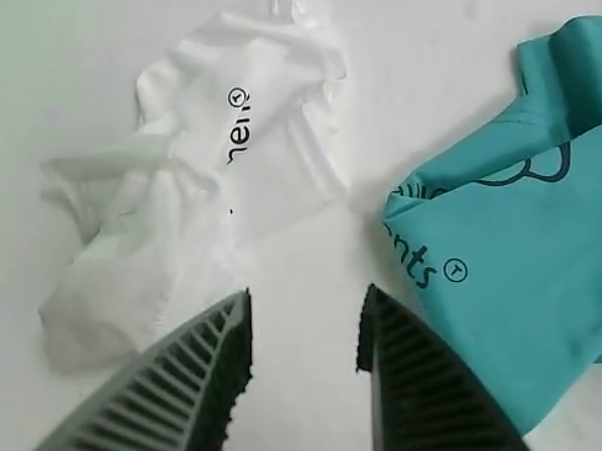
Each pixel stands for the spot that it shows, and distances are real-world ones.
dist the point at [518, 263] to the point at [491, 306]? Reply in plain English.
I get 2.5 centimetres.
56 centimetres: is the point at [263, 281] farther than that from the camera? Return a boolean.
False
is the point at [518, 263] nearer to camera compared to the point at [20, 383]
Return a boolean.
True
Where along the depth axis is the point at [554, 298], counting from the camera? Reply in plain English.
That's 27.3 centimetres.
